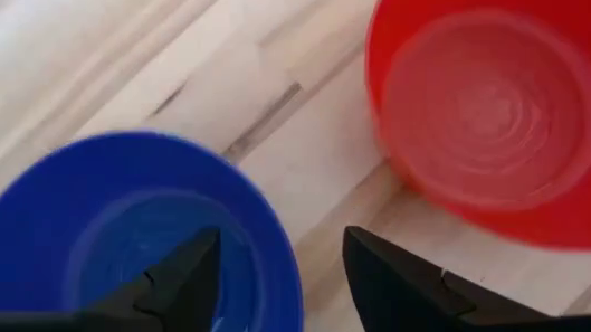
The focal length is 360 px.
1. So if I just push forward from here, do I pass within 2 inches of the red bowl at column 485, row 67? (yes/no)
no
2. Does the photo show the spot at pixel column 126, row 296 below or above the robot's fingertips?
below
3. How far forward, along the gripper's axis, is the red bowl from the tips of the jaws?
~3.0 inches
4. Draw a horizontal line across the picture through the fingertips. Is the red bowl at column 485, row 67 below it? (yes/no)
no
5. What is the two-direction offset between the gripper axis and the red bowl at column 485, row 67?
3.8 inches to the right, 1.9 inches up
